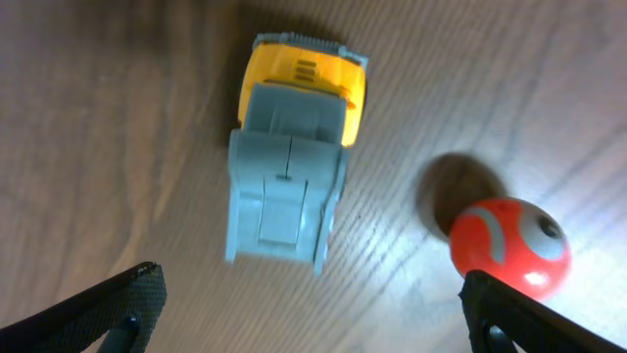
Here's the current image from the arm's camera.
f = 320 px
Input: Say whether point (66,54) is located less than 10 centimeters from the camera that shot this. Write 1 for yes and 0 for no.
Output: 0
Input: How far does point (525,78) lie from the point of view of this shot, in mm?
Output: 178 millimeters.
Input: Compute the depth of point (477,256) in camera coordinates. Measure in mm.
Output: 167 millimeters.
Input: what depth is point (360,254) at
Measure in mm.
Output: 219 millimeters.
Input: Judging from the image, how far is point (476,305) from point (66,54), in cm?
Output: 23.4 centimeters.
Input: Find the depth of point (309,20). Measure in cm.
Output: 17.1 centimeters.
